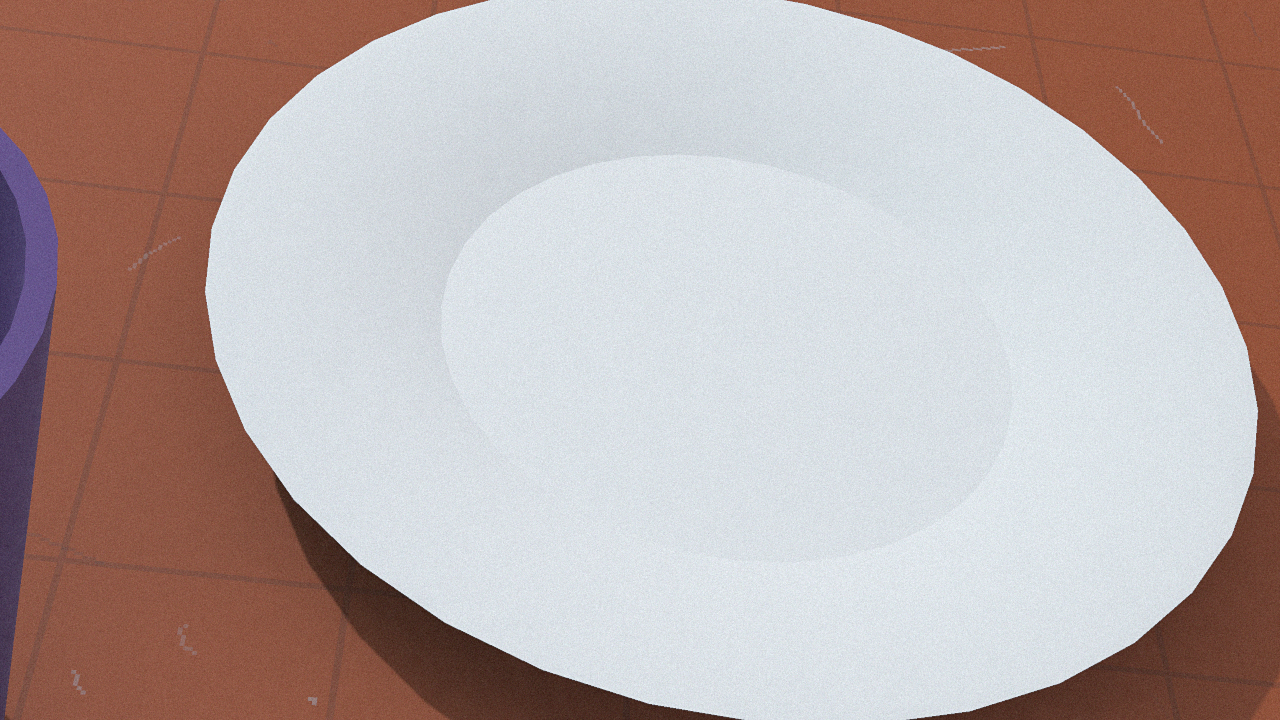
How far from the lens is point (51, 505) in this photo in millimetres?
286

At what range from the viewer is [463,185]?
13.30 inches

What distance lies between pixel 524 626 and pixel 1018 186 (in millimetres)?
135

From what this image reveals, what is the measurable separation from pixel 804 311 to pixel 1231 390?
68 millimetres

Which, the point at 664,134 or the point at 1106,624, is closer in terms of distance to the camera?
the point at 1106,624

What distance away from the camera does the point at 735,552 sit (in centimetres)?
29.3

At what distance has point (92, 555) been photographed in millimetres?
281

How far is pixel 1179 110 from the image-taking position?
39.6cm

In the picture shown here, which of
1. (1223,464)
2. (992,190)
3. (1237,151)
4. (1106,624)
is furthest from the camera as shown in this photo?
(1237,151)

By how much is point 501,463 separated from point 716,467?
3.2 cm

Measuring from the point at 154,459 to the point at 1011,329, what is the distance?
5.43 inches

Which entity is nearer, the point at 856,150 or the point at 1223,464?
the point at 1223,464

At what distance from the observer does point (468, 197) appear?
0.337 m

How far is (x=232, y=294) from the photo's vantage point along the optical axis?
0.987ft

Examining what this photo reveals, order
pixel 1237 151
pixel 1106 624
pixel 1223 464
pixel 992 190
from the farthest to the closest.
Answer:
pixel 1237 151 → pixel 992 190 → pixel 1223 464 → pixel 1106 624

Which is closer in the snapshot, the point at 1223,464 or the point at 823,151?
the point at 1223,464

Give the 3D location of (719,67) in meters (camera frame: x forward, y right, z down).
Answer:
(0.365, 0.014, -0.052)

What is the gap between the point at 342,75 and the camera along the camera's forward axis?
341 millimetres

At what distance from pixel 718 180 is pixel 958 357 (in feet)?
0.176

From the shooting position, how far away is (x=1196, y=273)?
33.7 cm

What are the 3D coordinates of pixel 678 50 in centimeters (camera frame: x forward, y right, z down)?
(36.5, 0.7, -5.5)

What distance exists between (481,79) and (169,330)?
0.073 meters

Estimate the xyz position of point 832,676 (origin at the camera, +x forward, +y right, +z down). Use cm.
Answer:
(26.8, 2.5, 4.1)
